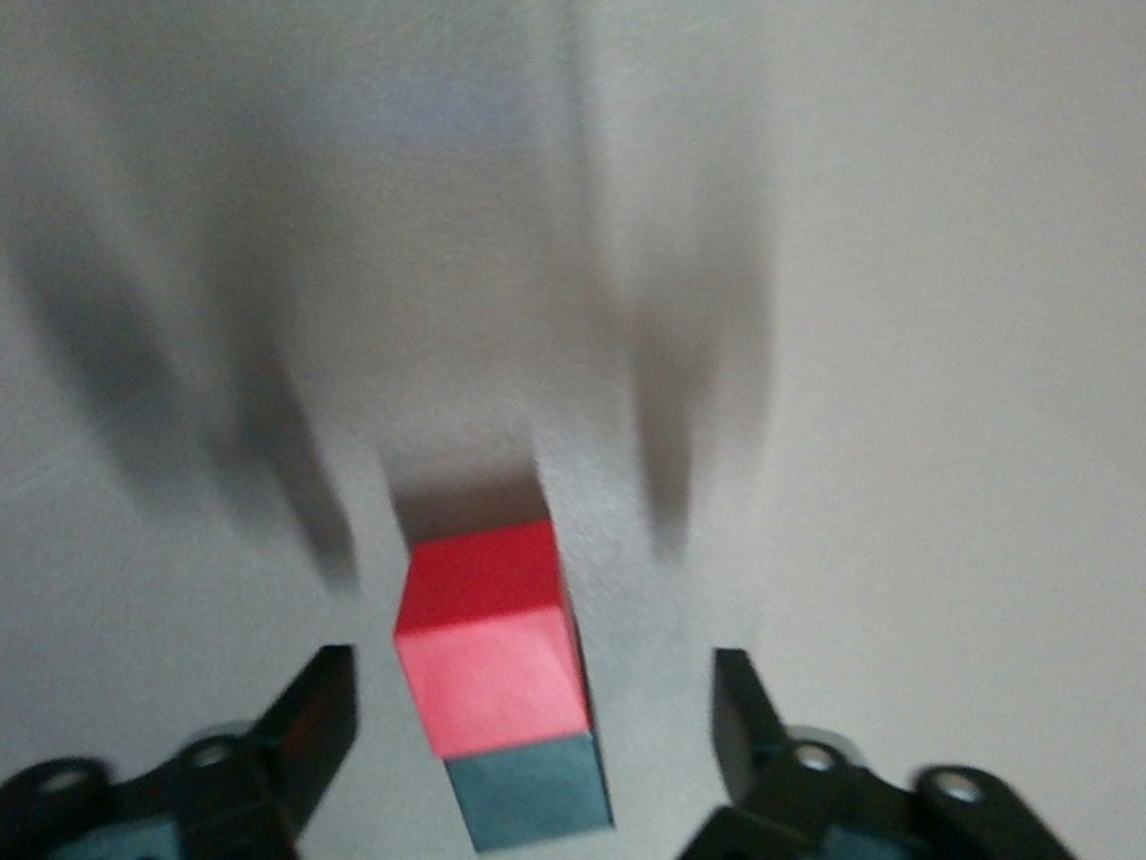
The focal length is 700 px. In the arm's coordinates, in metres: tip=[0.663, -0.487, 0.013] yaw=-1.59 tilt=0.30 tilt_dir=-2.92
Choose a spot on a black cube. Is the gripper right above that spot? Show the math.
Black cube: at (529, 796)
Where the gripper would land: (534, 700)
Error right in the picture: about -0.002 m
Error up in the picture: about -0.006 m
Picture right, in the arm's axes = (cos(yaw), sin(yaw)) = (cos(-1.59), sin(-1.59)) = (-0.019, -1.000)
Picture up, in the arm's axes = (-sin(yaw), cos(yaw)) = (1.000, -0.019)
Move = error right * picture right + error up * picture up = -0.002 * (-0.019, -1.000) + (-0.006) * (1.000, -0.019) = (-0.006, 0.002) m
Goal = tip + move = (0.663, -0.487) + (-0.006, 0.002) = (0.657, -0.485) m
Length of the move = sqrt((-0.006)^2 + 0.002^2) = 0.006 m
Lined up (within 0.02 m)? 0.006 < 0.02, so yes
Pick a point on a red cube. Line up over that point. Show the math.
Red cube: at (486, 627)
Where the gripper would land: (534, 700)
Error right in the picture: about -0.008 m
Error up in the picture: about 0.037 m
Picture right, in the arm's axes = (cos(yaw), sin(yaw)) = (cos(-1.59), sin(-1.59)) = (-0.019, -1.000)
Picture up, in the arm's axes = (-sin(yaw), cos(yaw)) = (1.000, -0.019)
Move = error right * picture right + error up * picture up = -0.008 * (-0.019, -1.000) + 0.037 * (1.000, -0.019) = (0.037, 0.007) m
Goal = tip + move = (0.663, -0.487) + (0.037, 0.007) = (0.700, -0.480) m
Length of the move = sqrt(0.037^2 + 0.007^2) = 0.038 m
Lined up before the move (within 0.02 m)? 0.038 >= 0.02, so no
